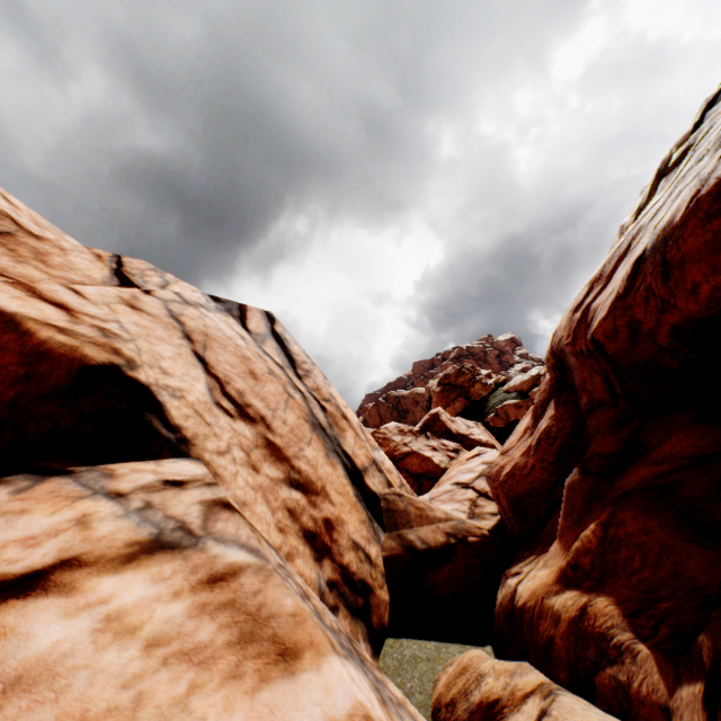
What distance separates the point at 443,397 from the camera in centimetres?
6825

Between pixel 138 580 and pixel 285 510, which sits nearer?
pixel 138 580

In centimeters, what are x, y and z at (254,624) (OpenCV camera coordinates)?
(-98, 244, 333)

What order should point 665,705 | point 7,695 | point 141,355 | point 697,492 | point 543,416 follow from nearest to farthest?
1. point 7,695
2. point 665,705
3. point 697,492
4. point 141,355
5. point 543,416

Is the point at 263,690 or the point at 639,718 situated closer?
the point at 263,690

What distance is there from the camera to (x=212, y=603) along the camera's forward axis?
348cm

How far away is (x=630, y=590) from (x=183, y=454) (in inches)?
292

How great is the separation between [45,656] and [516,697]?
578 cm

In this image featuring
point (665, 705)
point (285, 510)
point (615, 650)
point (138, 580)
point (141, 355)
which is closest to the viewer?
point (138, 580)

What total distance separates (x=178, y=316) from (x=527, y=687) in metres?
10.3

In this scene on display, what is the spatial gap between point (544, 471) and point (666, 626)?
224 inches

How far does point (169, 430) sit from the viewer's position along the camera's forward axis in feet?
21.4

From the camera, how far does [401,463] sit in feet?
85.7

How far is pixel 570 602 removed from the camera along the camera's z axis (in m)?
5.71

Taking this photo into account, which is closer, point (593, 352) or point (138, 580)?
point (138, 580)

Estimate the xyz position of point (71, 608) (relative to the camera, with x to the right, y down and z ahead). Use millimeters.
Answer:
(-2549, 2191, 3180)

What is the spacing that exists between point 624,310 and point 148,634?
773 centimetres

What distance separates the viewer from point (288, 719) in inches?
104

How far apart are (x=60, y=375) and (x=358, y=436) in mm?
10317

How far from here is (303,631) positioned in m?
3.34

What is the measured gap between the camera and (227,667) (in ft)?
9.64

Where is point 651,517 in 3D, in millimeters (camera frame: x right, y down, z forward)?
(4263, 2301, 5277)

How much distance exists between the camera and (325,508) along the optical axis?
989cm
